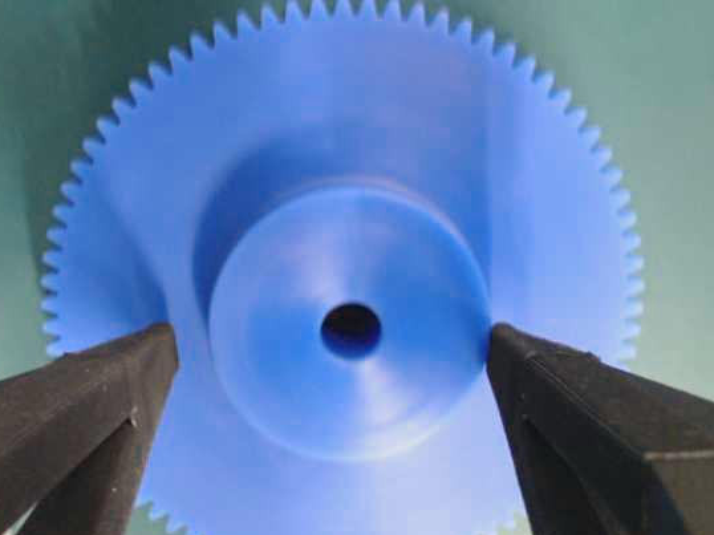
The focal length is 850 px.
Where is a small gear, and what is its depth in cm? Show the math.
Pixel: (339, 307)
Edges: (168, 514), (503, 45)
Apparent size = √((503 − 168)² + (514 − 45)²) = 576 px
Real size ≈ 12.3 cm
Depth = focal length × real size / apparent size = 850 × 12.3 / 576 = 18.2 cm
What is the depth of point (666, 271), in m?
0.182
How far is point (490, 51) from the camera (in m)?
0.163
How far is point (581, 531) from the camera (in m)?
0.130
